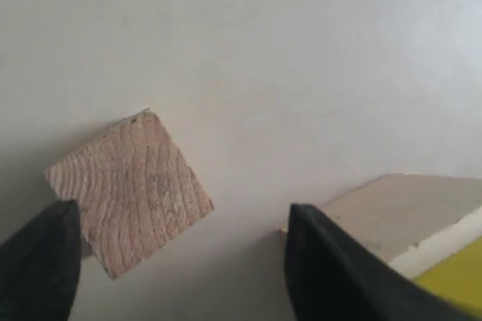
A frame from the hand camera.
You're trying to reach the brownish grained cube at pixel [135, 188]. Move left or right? Left
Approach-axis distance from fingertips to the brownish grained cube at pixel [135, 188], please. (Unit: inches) 2.1 inches
